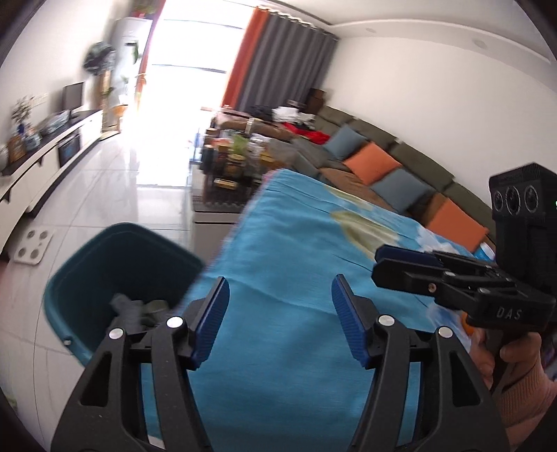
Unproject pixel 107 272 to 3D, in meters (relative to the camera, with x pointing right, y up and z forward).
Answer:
(-0.251, -0.070, 0.228)

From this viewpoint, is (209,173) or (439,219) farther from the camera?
(439,219)

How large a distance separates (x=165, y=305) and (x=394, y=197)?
1.627 metres

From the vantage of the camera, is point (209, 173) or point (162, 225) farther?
point (162, 225)

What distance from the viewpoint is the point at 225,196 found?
34.65 inches

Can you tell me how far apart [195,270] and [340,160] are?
2044mm

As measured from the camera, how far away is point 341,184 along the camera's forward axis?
150.4 centimetres

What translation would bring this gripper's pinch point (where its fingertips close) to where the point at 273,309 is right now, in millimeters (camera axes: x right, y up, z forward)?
(-6, -37, 41)

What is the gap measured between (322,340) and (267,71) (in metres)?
3.591

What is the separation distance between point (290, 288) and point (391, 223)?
32.4 cm

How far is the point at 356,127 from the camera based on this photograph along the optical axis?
2.146m

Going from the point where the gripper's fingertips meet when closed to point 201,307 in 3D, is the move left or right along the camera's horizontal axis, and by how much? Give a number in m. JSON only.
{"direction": "left", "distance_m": 0.035}

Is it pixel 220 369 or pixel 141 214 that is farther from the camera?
pixel 141 214

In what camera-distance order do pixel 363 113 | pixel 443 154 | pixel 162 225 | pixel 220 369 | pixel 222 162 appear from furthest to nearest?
pixel 363 113 > pixel 443 154 > pixel 162 225 > pixel 222 162 > pixel 220 369

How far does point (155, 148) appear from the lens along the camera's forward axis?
1961 millimetres

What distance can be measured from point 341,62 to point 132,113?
3.323 metres

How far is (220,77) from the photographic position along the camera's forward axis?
324.5 centimetres

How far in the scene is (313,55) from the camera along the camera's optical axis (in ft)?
8.880

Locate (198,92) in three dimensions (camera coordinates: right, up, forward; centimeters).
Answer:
(-150.7, 239.2, 315.0)

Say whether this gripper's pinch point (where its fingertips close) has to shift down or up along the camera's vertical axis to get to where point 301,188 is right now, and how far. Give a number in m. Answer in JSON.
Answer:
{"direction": "up", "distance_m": 0.100}

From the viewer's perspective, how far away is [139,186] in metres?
1.387

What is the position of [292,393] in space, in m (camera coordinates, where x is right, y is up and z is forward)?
(0.008, -0.117, 0.114)

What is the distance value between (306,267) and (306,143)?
2.102m

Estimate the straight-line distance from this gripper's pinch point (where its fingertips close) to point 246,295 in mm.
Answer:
58

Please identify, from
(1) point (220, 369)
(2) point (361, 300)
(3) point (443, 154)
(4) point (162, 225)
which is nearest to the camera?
(2) point (361, 300)

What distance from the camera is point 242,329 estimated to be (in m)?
0.147

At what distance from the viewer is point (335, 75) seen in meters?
2.789
